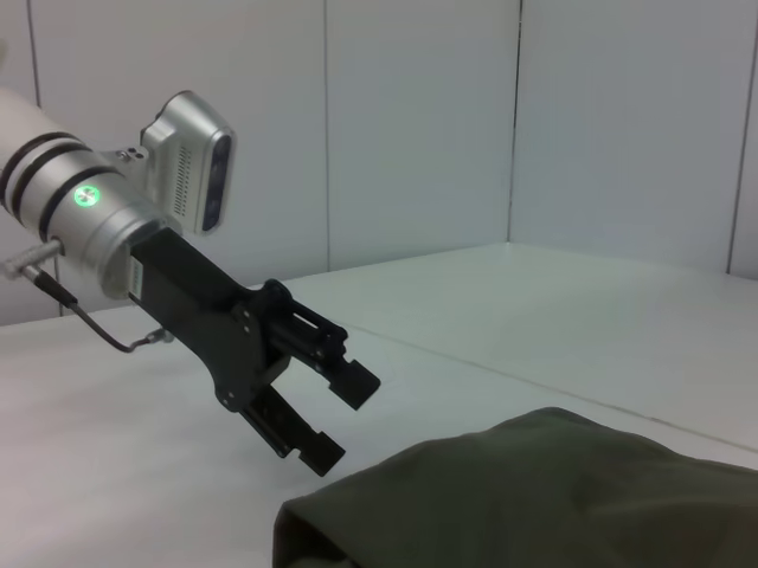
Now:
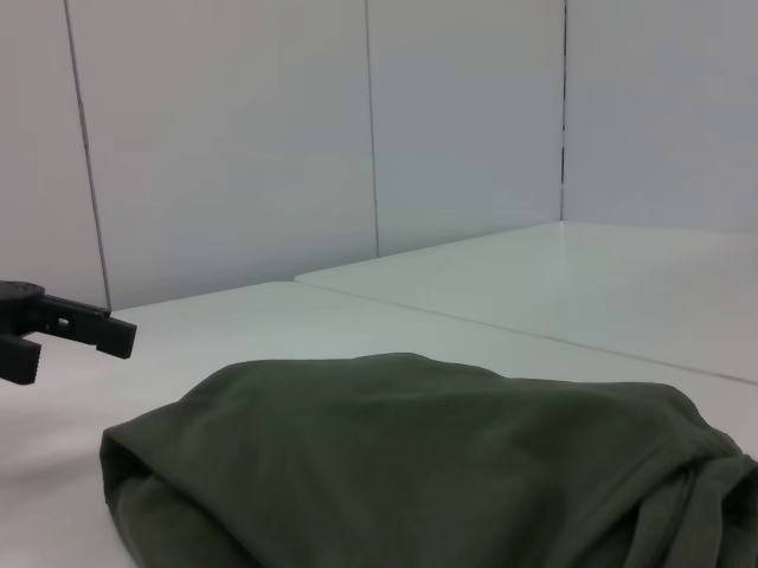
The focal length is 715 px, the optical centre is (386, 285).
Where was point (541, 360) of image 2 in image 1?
[458, 383]
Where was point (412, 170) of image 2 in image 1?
[366, 187]
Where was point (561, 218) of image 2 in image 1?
[508, 239]
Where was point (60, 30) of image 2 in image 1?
[25, 39]
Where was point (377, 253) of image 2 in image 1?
[328, 265]
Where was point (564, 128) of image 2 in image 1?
[515, 153]
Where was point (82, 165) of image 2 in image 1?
hidden
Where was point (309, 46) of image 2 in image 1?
[270, 65]
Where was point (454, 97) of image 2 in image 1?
[410, 119]
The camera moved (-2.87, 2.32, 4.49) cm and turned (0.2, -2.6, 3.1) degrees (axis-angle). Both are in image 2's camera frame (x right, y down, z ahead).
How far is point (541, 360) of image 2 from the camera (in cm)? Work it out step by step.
Same point in image 1: (458, 383)
Lens distortion: small
With the camera's turn undone = (458, 383) rotated by (-0.2, 2.6, -3.1) degrees = (496, 381)
Parallax in x = 496 - 541 = -45 px
Pixels from centre = 496 - 386 = 110 px
Depth = (focal length * move right - pixels from centre * move ahead) / parallax = (715 * (-2.87) - 110 * 4.49) / (-45) = (-2052.05 - 493.9) / (-45) = -2545.95 / (-45) = 56.6 cm
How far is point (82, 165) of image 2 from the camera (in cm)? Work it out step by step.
Same point in image 1: hidden, so can't triangulate
Estimated depth ≈ 79.4 cm
